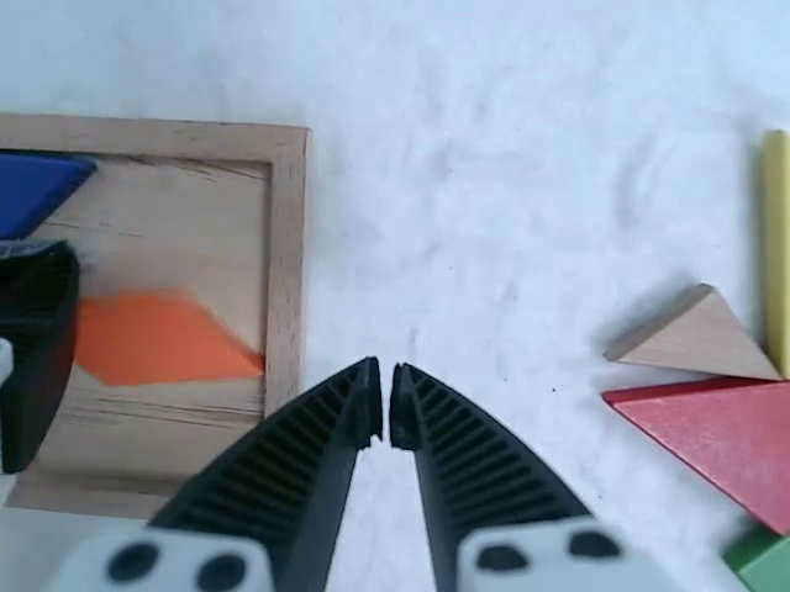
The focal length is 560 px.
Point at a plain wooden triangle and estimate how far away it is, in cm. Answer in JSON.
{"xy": [699, 339], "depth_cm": 15.1}
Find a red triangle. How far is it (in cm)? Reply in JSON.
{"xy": [730, 432], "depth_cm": 15.6}
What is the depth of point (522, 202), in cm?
15.6
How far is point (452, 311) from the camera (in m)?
0.163
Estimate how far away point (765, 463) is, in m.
0.158
